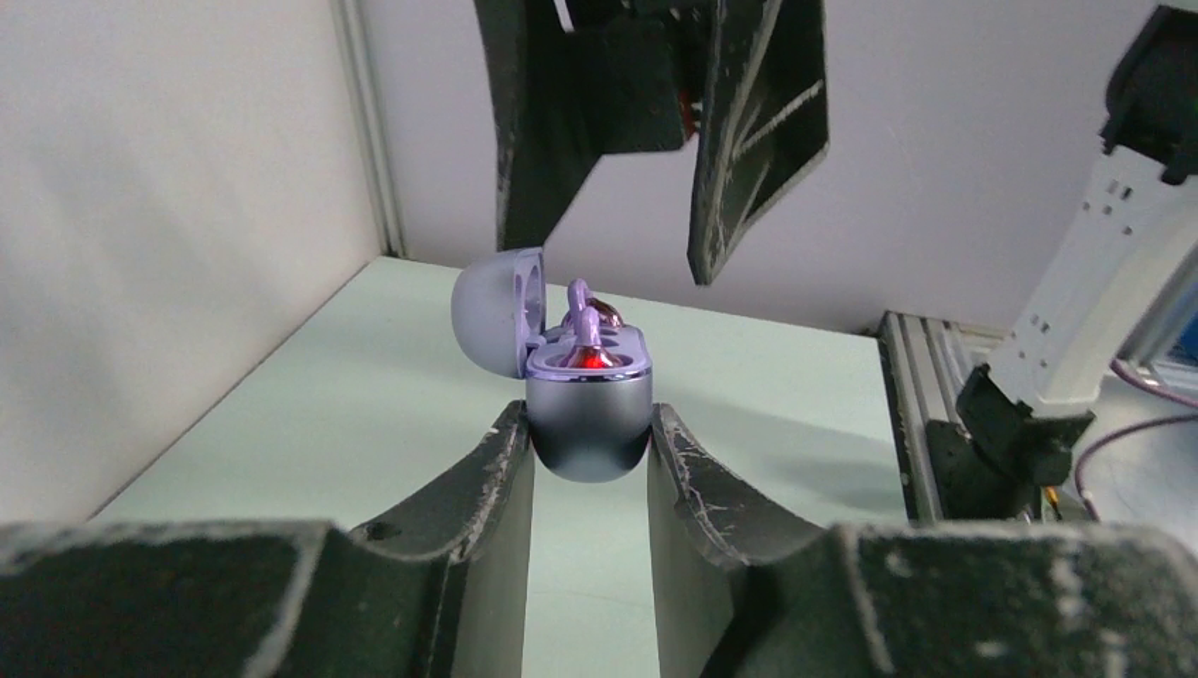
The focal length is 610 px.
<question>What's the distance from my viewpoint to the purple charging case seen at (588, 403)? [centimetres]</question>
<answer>Roughly 12.1 cm</answer>
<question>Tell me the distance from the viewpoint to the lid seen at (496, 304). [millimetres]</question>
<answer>Roughly 123 mm</answer>
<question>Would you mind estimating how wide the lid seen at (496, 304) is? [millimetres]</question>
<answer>Roughly 20 mm</answer>
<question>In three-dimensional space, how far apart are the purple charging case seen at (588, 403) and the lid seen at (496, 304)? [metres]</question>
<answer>Roughly 0.027 m</answer>
